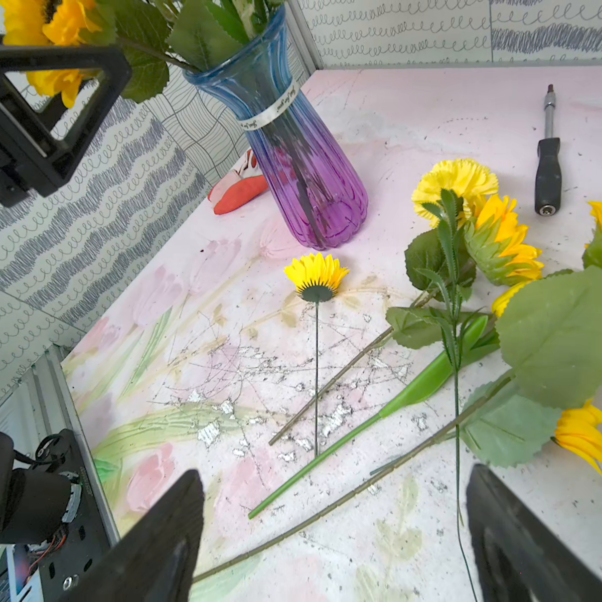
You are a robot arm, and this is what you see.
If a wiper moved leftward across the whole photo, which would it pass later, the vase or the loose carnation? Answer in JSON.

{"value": "the vase"}

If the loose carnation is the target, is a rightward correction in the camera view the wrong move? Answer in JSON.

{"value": "no"}

